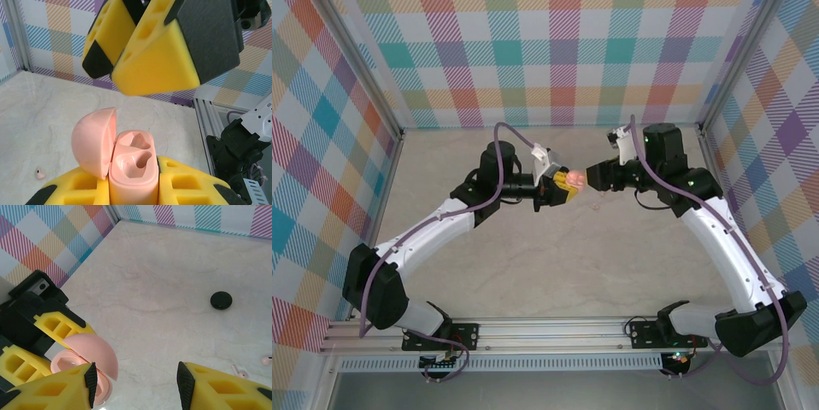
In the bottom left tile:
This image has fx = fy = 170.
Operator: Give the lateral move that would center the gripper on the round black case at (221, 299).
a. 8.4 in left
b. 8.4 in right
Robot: b
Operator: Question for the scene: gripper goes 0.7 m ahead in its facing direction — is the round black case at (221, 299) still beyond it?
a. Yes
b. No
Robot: b
